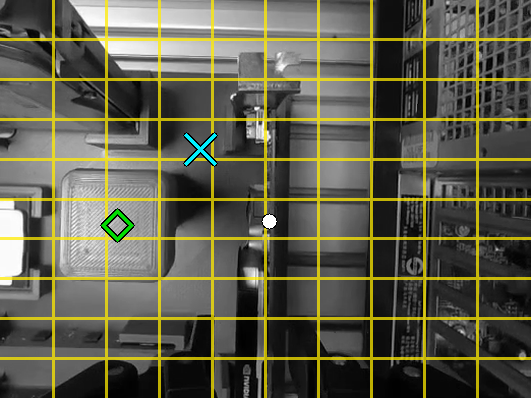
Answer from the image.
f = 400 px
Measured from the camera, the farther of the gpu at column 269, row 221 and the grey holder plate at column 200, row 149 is the grey holder plate.
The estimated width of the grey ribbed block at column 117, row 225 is 2.9 cm.
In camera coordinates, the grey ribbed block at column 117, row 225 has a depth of 10.0 cm.
